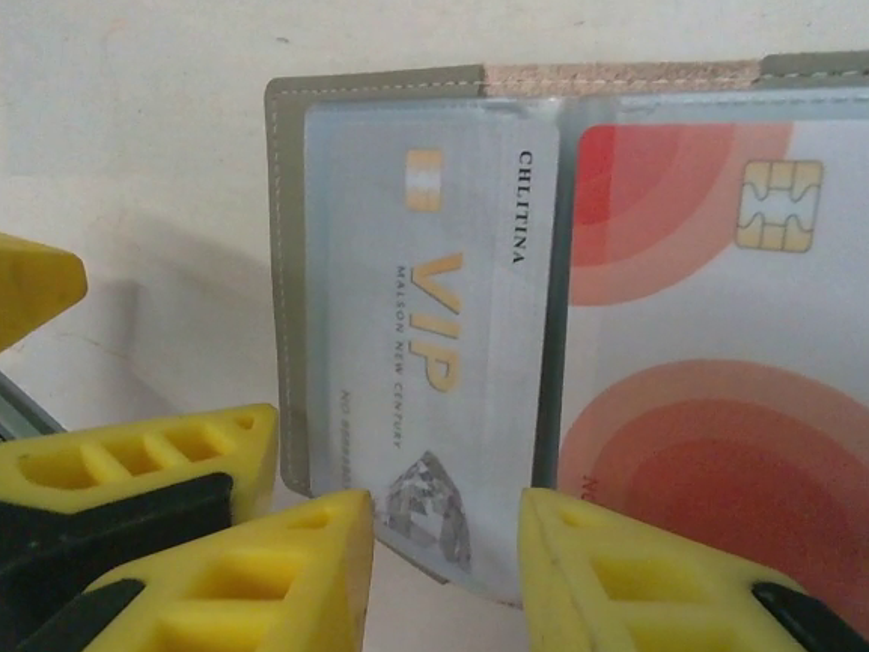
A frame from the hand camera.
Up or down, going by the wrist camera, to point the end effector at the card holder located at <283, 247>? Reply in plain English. Per the wrist feed, pointing the jaws at the card holder located at <283, 247> needs a move up.
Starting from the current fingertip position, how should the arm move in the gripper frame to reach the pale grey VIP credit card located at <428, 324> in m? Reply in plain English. The hand-frame displacement from the fingertips to the pale grey VIP credit card located at <428, 324> is 0.004 metres to the left, 0.017 metres up and 0.034 metres forward.
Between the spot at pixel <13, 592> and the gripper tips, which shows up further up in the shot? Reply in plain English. The gripper tips are further up in the shot.
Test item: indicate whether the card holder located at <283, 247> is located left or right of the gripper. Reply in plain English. Aligning the TCP with the card holder located at <283, 247> requires a shift to the left.
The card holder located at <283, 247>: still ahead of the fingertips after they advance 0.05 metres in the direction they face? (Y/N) Y.
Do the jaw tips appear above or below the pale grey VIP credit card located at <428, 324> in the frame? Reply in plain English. In the frame, the jaw tips are below the pale grey VIP credit card located at <428, 324>.
